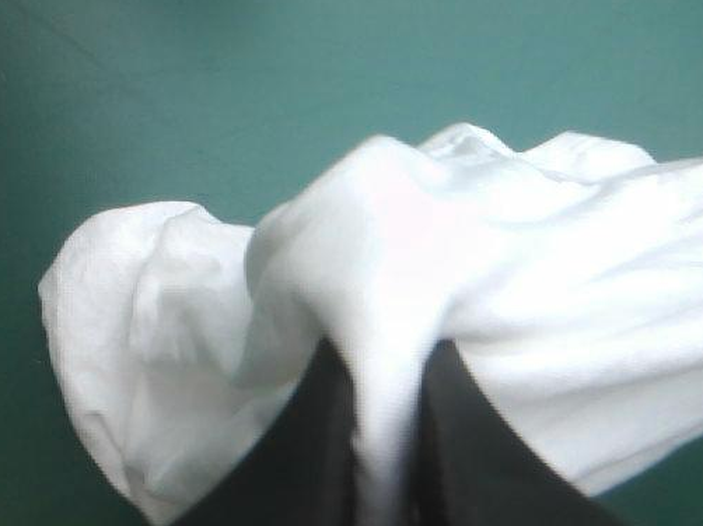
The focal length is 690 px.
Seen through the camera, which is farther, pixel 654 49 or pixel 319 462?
pixel 654 49

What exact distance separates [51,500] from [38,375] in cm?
5.3

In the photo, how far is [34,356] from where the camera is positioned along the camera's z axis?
1.067 feet

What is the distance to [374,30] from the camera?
1.310 feet

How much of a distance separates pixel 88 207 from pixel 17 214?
0.103ft

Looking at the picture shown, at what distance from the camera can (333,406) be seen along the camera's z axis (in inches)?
3.66

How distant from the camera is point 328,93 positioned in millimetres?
384

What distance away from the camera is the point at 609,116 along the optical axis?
0.41 m

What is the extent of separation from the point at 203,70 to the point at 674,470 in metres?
0.33

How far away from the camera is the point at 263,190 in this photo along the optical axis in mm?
363

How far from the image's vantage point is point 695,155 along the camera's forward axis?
1.364ft

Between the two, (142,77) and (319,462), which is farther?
(142,77)

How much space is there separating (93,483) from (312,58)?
24.0 cm

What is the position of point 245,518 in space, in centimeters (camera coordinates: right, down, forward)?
(-1.0, 2.5, 7.0)

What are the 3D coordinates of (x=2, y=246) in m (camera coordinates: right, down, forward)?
(-0.163, -0.008, 0.334)

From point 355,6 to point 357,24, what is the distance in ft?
0.04

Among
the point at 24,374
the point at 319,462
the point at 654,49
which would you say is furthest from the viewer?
the point at 654,49

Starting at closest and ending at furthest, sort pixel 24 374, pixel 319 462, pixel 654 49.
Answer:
pixel 319 462 → pixel 24 374 → pixel 654 49

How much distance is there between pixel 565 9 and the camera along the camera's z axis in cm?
42.7

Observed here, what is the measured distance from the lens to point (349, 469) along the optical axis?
9.3 cm

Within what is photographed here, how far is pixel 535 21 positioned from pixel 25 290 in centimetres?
32.4

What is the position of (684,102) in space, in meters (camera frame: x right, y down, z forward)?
(0.209, -0.101, 0.424)

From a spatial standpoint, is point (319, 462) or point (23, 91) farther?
point (23, 91)
